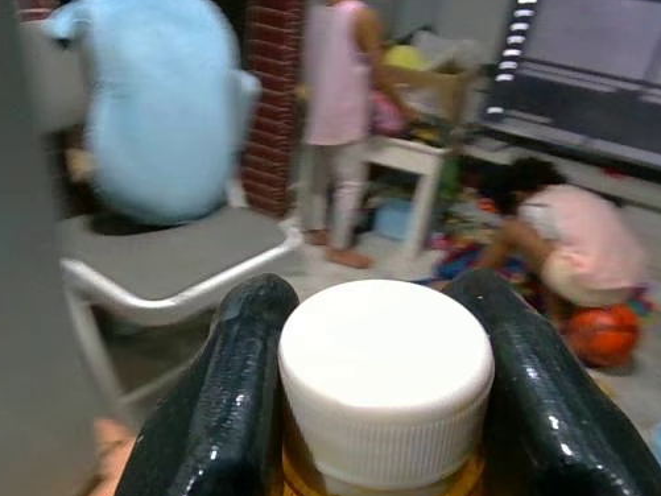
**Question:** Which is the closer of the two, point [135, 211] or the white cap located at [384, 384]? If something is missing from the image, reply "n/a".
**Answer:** white cap located at [384, 384]

